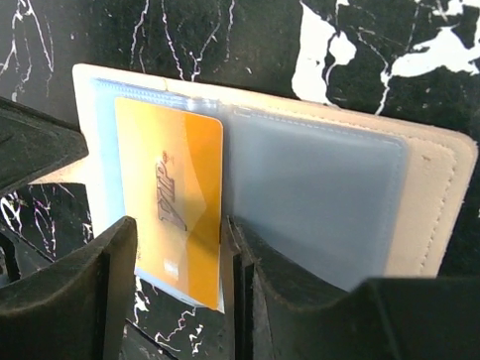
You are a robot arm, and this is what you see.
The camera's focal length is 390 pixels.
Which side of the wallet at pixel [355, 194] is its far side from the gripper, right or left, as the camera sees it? Right
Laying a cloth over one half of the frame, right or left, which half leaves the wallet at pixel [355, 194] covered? Right
